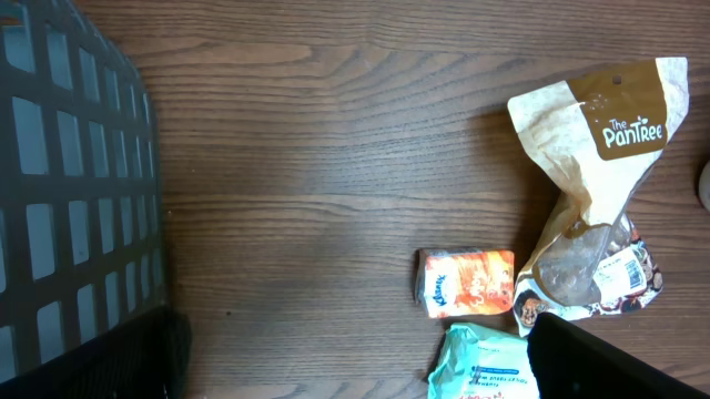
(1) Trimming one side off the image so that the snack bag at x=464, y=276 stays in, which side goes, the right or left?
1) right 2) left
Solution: 2
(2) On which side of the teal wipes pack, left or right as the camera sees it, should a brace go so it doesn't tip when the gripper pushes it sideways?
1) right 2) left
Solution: 1
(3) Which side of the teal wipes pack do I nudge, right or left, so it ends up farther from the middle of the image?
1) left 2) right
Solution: 1
